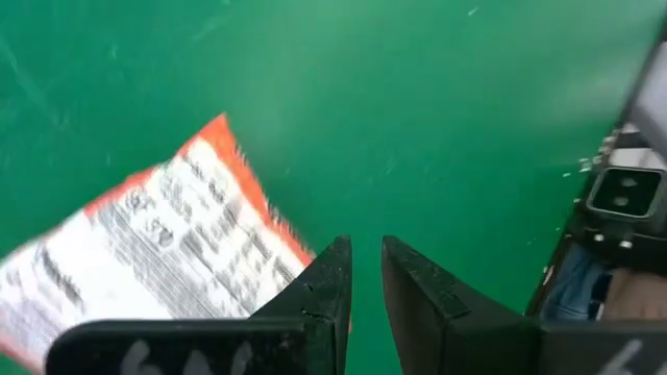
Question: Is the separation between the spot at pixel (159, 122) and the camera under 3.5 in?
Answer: No

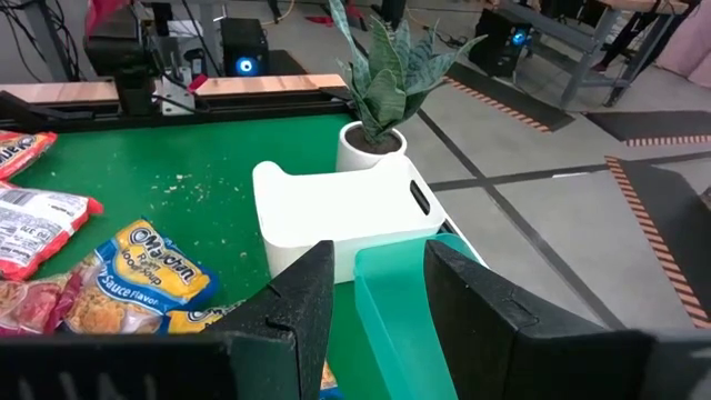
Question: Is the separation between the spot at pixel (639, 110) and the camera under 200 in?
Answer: Yes

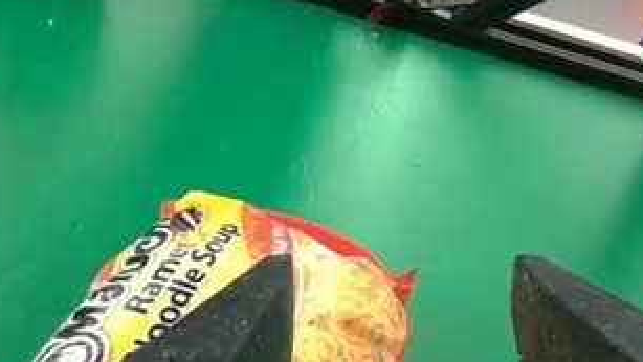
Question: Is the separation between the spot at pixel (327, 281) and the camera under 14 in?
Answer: Yes

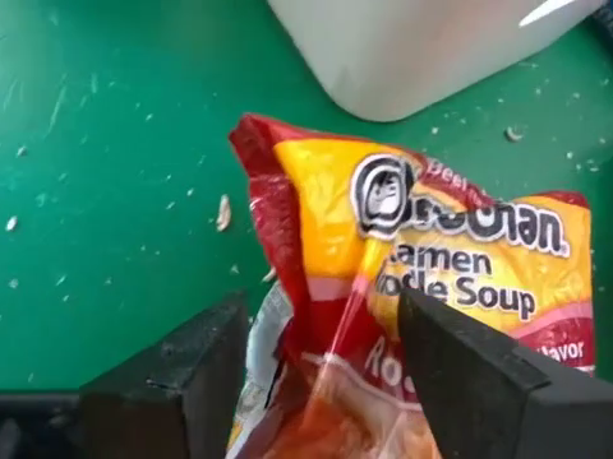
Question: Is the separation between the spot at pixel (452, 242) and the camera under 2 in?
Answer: No

